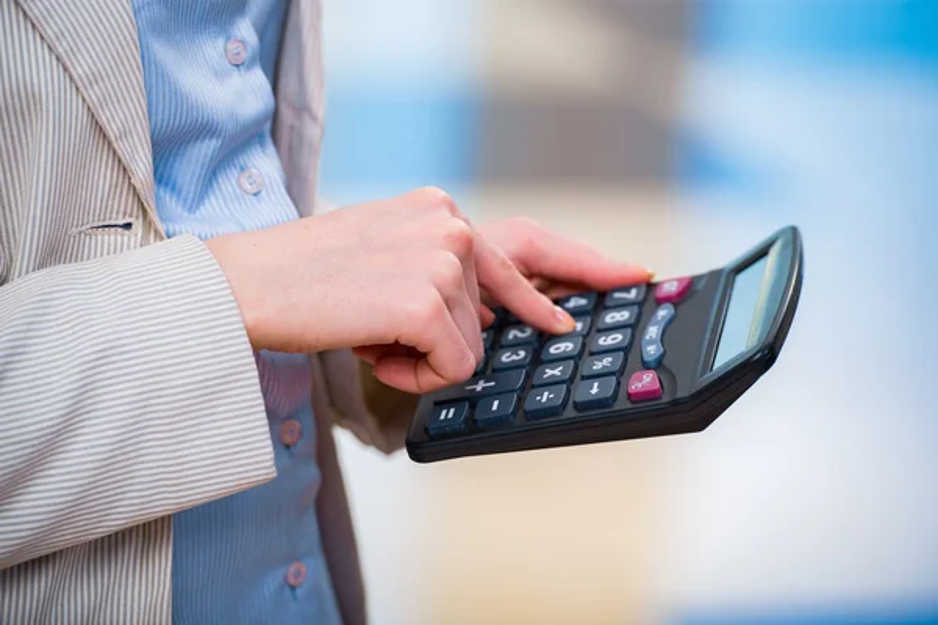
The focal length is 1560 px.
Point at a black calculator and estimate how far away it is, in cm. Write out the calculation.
Position in the image: (622, 361)
Opposite edges: (407, 442), (798, 296)
Size in the image = sqrt((798 - 407)^2 + (442 - 296)^2) = 417 px
True size: about 16.5 cm
Depth = focal length * true size / size in the image = 1560 * 16.5 / 417 = 61.7 cm
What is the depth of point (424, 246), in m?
0.565
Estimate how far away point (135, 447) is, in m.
0.530
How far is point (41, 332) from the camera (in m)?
0.518
